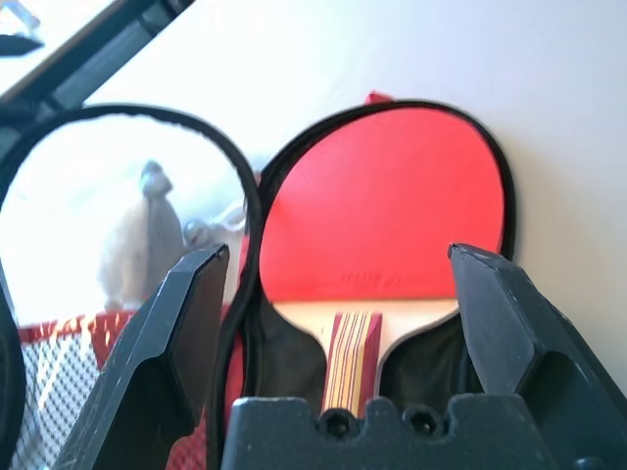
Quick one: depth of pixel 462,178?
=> The depth is 22.1 cm.
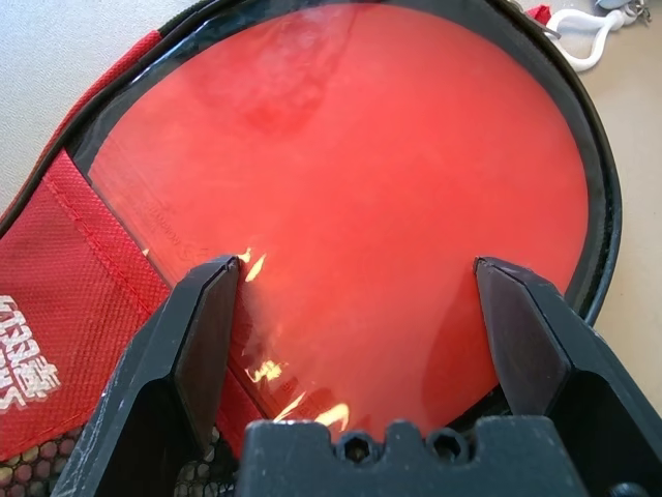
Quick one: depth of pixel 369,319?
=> The depth is 12.2 cm.
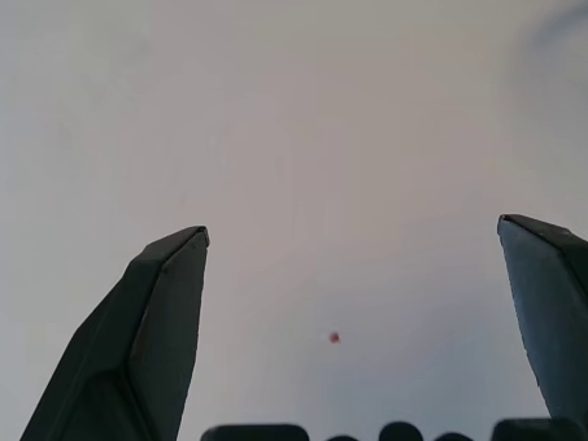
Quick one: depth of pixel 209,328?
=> The depth is 25.4 cm.
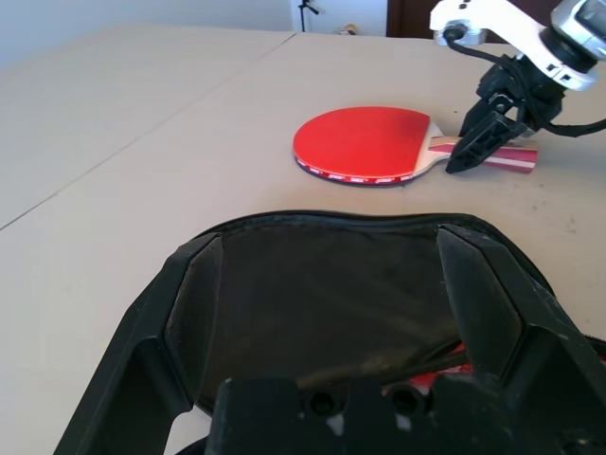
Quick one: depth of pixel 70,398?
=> The depth is 23.5 cm.
